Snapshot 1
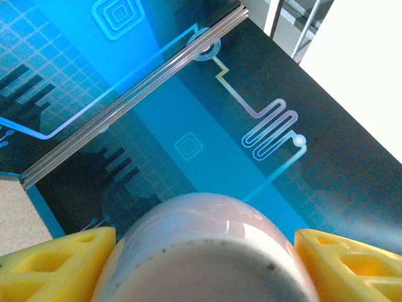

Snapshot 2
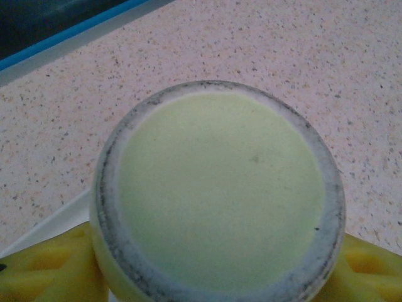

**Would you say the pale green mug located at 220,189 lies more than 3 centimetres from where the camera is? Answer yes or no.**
Yes.

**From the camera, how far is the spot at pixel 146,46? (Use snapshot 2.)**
~22 centimetres.

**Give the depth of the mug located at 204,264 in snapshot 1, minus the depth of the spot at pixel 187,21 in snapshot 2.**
-18 centimetres.

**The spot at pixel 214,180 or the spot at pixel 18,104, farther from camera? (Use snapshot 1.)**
The spot at pixel 214,180.

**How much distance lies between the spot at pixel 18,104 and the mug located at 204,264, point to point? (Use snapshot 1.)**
~70 centimetres.

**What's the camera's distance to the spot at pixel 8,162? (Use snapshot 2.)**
~17 centimetres.

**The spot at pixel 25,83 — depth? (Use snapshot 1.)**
~56 centimetres.

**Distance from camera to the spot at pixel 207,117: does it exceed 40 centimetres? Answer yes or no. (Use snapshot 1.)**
Yes.

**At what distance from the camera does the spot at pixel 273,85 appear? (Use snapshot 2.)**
~21 centimetres.

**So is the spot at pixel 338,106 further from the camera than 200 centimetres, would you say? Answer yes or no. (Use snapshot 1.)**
No.

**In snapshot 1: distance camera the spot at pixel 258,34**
~85 centimetres.

